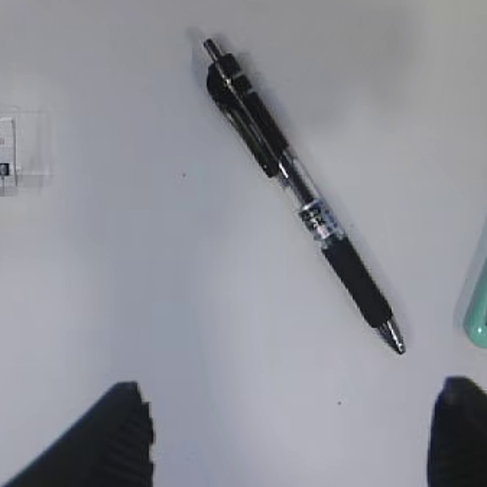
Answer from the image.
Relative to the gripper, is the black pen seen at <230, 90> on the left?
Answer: yes
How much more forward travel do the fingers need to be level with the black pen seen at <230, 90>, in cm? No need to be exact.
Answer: The black pen seen at <230, 90> is 18 cm ahead.
